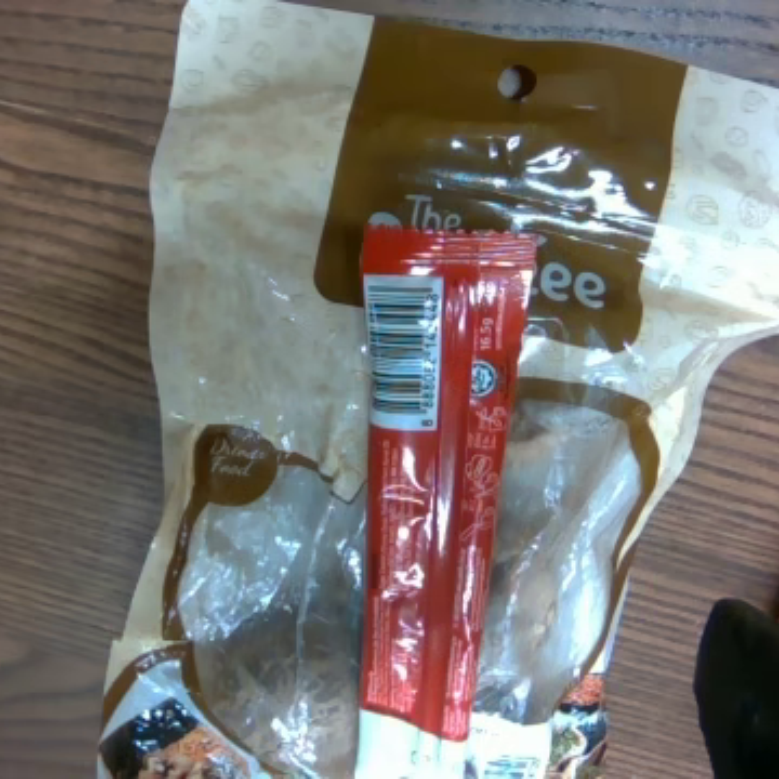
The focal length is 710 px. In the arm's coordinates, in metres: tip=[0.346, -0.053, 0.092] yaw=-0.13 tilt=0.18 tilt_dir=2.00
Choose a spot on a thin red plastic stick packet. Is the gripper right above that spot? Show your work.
Thin red plastic stick packet: at (449, 280)
Spot straight below the gripper: (340, 446)
Gap right in the image ≈ 0.021 m
Gap up in the image ≈ 0.040 m
Image right, in the arm's axes = (cos(yaw), sin(yaw)) = (cos(-0.13), sin(-0.13)) = (0.992, -0.130)
Image up, in the arm's axes = (-sin(yaw), cos(yaw)) = (0.130, 0.992)
Move = gap right * image right + gap up * image up = 0.021 * (0.992, -0.130) + 0.040 * (0.130, 0.992) = (0.026, 0.037) m
Goal = tip + move = (0.346, -0.053) + (0.026, 0.037) = (0.372, -0.016) m
Distance to move = sqrt(0.026^2 + 0.037^2) = 0.045 m
Lined up (within 0.02 m)? 0.045 >= 0.02, so no
